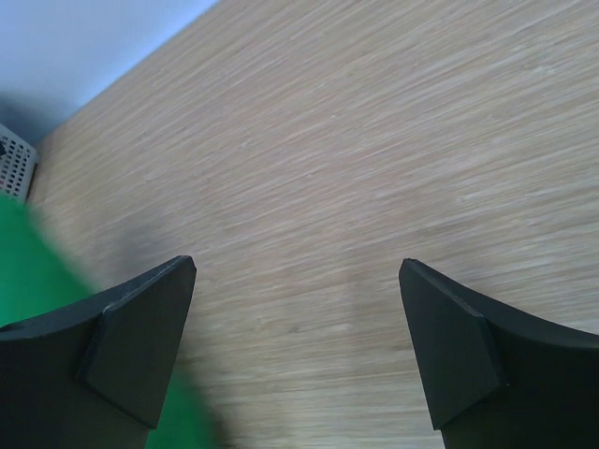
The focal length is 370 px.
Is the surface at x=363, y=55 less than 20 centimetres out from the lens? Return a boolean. False
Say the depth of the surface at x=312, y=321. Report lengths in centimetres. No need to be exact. Maybe 27 centimetres.
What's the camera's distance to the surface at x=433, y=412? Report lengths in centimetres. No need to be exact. That's 11 centimetres.
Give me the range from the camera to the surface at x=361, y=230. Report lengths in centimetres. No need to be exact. About 27 centimetres from the camera.
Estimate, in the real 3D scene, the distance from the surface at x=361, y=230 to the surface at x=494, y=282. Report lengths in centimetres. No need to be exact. Just about 9 centimetres.
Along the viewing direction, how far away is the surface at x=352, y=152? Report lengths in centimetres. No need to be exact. Its depth is about 30 centimetres.
